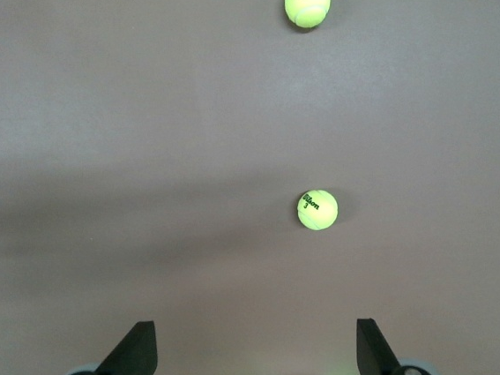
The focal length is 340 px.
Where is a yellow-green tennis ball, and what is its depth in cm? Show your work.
Location: (307, 4)
Endpoints: (285, 7), (329, 7)
Span in pixels = 329 - 285 = 44 px
Actual span ~ 6.6 cm
Distance from the camera = focal length * actual span / span in pixels = 340 * 6.6 / 44 = 51.0 cm
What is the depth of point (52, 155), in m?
0.595
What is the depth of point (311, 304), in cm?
66.5
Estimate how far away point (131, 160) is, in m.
0.598
